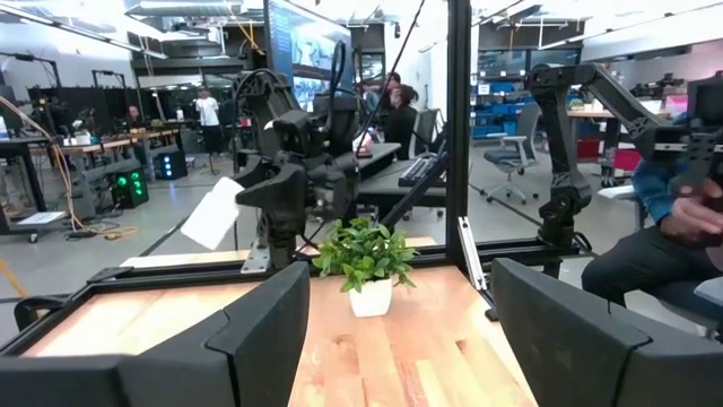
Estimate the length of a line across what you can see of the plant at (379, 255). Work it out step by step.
Real span ≈ 14.4 cm
Edges: (320, 252), (412, 258)
Apparent span = √((412 − 320)² + (258 − 252)²) = 92 px
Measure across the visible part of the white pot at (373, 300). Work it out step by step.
Real span ≈ 6.4 cm
Edges: (352, 303), (391, 295)
Apparent span = √((391 − 352)² + (303 − 295)²) = 40 px
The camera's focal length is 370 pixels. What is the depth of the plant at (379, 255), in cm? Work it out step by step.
Distance = focal length × real span / apparent span = 370 × 14.4 / 92 = 57.9 cm
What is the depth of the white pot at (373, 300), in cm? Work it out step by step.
Distance = focal length × real span / apparent span = 370 × 6.4 / 40 = 59.2 cm
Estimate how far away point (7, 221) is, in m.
3.68
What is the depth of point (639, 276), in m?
1.10
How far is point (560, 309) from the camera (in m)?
0.07
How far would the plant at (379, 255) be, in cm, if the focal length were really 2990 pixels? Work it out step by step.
Distance = focal length × real span / apparent span = 2990 × 14.4 / 92 = 468.0 cm
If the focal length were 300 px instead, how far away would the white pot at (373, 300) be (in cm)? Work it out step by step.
Distance = focal length × real span / apparent span = 300 × 6.4 / 40 = 48.0 cm
